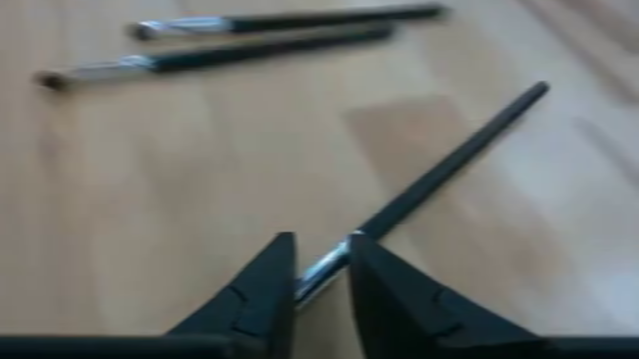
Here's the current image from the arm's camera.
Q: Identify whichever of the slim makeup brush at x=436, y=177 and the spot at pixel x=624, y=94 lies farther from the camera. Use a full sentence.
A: Comparing the slim makeup brush at x=436, y=177 with the spot at pixel x=624, y=94, the object at greater depth is the spot at pixel x=624, y=94.
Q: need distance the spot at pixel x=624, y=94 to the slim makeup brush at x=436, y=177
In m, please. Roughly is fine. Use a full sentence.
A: The vector from the spot at pixel x=624, y=94 to the slim makeup brush at x=436, y=177 has a length of 0.11 meters.
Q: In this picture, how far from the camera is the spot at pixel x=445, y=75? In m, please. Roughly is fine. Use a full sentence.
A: The range from the camera to the spot at pixel x=445, y=75 is 0.18 meters.
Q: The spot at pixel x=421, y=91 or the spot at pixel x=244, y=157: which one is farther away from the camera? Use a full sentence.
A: Comparing how far the spot at pixel x=421, y=91 and the spot at pixel x=244, y=157 are from the camera, the farther is the spot at pixel x=421, y=91.
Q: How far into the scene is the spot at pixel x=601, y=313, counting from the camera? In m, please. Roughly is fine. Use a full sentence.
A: The spot at pixel x=601, y=313 has a depth from the camera of 0.13 meters.
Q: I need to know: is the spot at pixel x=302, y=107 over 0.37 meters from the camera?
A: No
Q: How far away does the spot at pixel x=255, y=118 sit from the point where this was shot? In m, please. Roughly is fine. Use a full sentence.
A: The range from the camera to the spot at pixel x=255, y=118 is 0.14 meters.
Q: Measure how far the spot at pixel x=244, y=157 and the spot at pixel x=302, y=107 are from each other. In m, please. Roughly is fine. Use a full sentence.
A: The spot at pixel x=244, y=157 and the spot at pixel x=302, y=107 are 0.03 meters apart.
